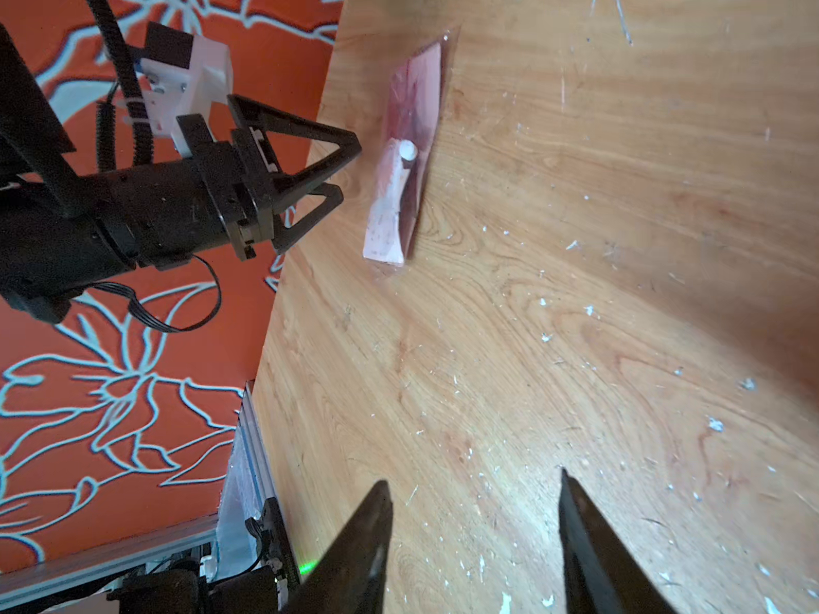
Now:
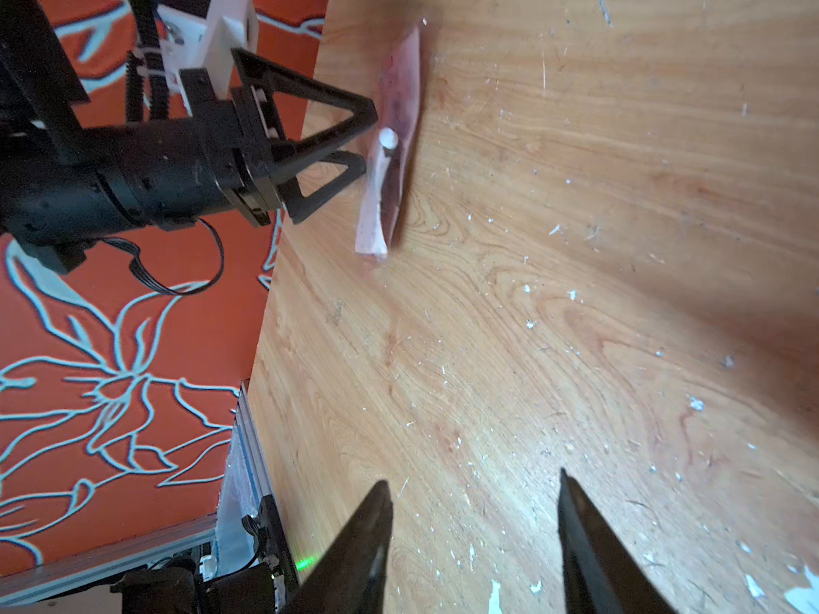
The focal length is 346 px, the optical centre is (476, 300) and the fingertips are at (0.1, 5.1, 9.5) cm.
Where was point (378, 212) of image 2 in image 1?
[396, 220]
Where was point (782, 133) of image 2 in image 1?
[805, 159]
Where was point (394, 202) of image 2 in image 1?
[412, 212]
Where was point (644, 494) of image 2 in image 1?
[660, 512]
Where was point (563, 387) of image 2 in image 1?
[578, 402]
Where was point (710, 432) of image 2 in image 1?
[729, 453]
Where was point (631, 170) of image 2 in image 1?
[651, 189]
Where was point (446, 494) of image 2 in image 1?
[456, 504]
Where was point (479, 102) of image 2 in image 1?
[495, 114]
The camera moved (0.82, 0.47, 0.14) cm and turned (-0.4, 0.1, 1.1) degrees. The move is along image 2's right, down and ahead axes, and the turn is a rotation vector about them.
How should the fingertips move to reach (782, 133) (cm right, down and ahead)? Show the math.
In image 1: (805, 159)
Lens distortion: small
Corrected for the turn = (805, 159) rotated by (0.4, -0.1, -1.1) degrees = (802, 150)
Parallax in x = 802 - 782 = 20 px
Pixels from centre = 802 - 476 = 326 px
Depth = (focal length * move right - pixels from centre * move ahead) / parallax = (346 * 0.82 - 326 * 0.14) / 20 = (283.72 - 45.64) / 20 = 238.08 / 20 = 11.9 cm
Right of the camera ~ 10.6 cm
Down from the camera ~ -5.4 cm
From the fingertips = (right, down, depth) - fingertips = (10.6, -5.4, 11.9) - (0.1, 5.1, 9.5) = (10.5, -10.5, 2.4) cm
Would the fingertips close on that exact spot? no
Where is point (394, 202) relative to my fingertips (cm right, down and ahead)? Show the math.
In image 1: (412, 212)
Lens distortion: small, but non-square pixels can throw off triangulation
Depth ~ 26.8 cm
Right of the camera ~ -6.3 cm
Down from the camera ~ -7.1 cm
From the fingertips = (right, down, depth) - fingertips = (-6.3, -7.1, 26.8) - (0.1, 5.1, 9.5) = (-6.4, -12.2, 17.3) cm
Would the fingertips close on that exact spot? no
